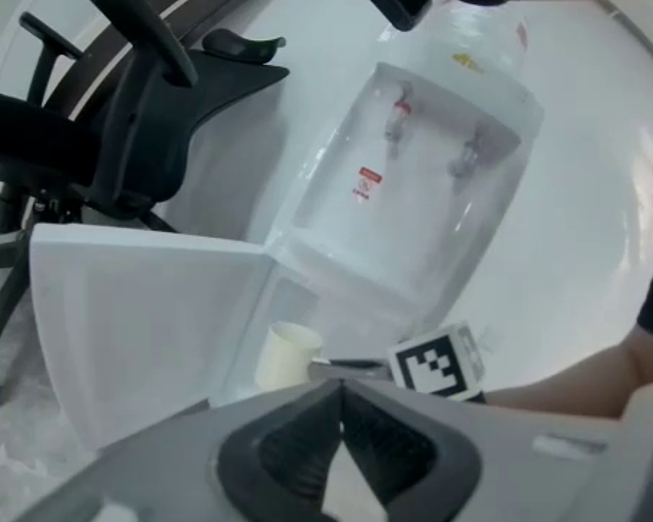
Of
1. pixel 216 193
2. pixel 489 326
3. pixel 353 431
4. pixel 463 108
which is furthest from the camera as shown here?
pixel 216 193

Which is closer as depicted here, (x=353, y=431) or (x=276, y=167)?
(x=353, y=431)

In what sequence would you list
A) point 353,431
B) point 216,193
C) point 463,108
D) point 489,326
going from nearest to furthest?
point 353,431
point 463,108
point 489,326
point 216,193

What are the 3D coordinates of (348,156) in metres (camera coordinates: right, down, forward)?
(0.030, -0.149, 0.295)

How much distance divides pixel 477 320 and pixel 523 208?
428 millimetres

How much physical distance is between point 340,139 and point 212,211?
2.491 feet

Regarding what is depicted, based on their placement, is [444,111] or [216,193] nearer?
[444,111]

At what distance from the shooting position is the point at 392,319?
300mm

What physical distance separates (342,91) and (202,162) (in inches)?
25.30

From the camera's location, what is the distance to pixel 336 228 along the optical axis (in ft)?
1.022

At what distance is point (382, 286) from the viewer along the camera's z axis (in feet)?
0.926

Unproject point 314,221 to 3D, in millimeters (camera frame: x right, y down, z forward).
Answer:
(-17, -58, 313)

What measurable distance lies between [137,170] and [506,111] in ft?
2.229

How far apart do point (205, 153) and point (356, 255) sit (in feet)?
2.971

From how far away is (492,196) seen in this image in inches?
10.19

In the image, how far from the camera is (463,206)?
0.903ft

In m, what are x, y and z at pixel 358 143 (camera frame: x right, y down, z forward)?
(0.045, -0.168, 0.290)

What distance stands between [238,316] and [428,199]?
345 millimetres

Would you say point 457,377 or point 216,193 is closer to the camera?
point 457,377

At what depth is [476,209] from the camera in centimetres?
26.9

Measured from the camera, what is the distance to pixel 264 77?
0.557 meters

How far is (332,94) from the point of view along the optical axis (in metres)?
0.699

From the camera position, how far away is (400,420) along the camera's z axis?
63 millimetres
